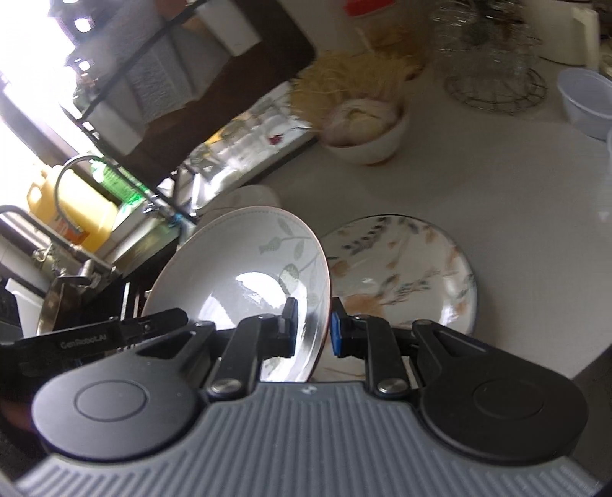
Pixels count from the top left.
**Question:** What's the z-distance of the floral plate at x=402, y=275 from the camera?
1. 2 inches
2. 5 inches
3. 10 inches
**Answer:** 3

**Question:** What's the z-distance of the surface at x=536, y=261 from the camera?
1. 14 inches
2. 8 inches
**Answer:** 2

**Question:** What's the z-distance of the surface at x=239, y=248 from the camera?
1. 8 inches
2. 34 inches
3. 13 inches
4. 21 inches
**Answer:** 1

